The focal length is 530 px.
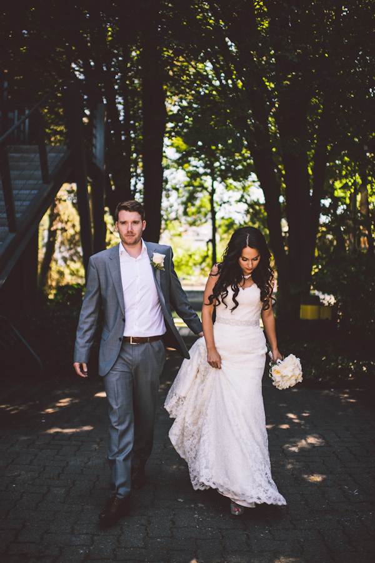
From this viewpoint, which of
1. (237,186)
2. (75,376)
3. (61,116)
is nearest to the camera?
(75,376)

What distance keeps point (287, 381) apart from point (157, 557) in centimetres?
167

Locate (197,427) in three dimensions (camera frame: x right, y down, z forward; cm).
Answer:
(8, 121, 439)

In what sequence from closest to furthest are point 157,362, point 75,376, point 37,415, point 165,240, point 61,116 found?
point 157,362
point 37,415
point 75,376
point 61,116
point 165,240

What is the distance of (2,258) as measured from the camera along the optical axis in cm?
652

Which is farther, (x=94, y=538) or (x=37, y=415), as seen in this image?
(x=37, y=415)

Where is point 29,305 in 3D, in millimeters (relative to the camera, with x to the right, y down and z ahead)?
(-3268, 503, 10906)

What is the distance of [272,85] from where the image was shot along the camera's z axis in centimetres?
978

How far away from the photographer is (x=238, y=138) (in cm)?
880

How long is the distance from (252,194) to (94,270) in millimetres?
16348

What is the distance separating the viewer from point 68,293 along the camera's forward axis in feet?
48.4

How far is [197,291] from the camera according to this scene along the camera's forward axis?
27.5 meters

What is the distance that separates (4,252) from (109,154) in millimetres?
6097

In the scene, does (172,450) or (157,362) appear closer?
(157,362)

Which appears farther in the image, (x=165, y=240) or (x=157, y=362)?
(x=165, y=240)

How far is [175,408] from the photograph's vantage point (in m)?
4.50

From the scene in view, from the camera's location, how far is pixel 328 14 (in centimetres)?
873

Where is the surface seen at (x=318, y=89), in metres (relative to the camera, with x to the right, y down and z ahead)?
(2.20, -3.23, 8.88)

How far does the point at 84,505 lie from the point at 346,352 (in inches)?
260

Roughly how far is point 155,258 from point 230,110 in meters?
6.08

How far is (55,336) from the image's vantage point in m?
8.88

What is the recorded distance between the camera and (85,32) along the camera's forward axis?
406 inches

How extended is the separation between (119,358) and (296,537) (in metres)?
1.78
